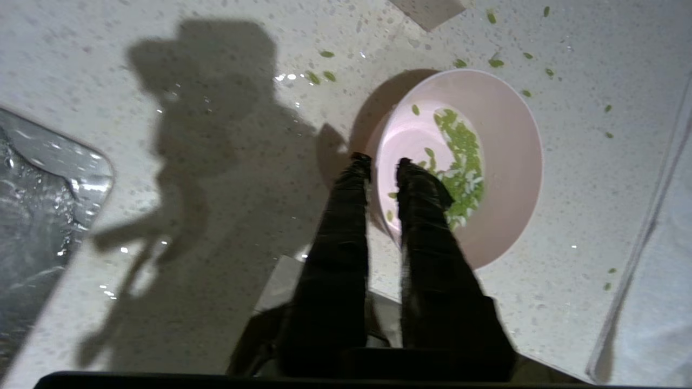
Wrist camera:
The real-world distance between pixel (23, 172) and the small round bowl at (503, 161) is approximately 28 centimetres.
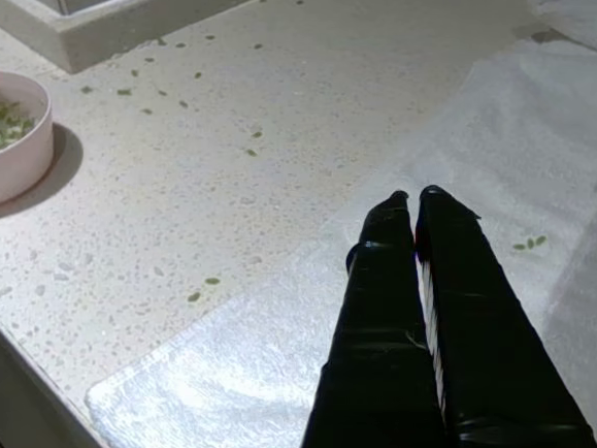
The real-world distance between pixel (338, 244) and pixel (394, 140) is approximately 13 centimetres.
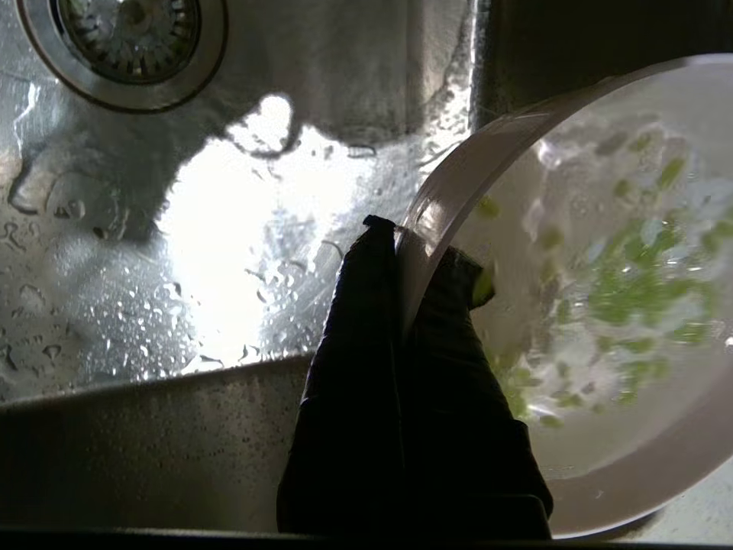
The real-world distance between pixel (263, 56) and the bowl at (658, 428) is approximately 30 centimetres.
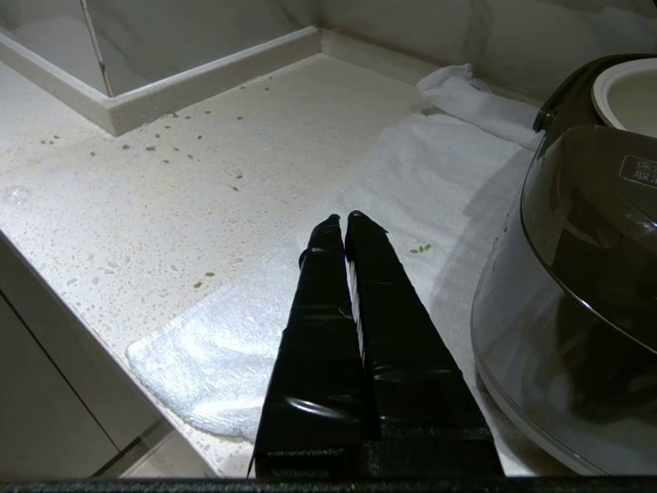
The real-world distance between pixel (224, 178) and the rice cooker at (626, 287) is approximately 42 centimetres.
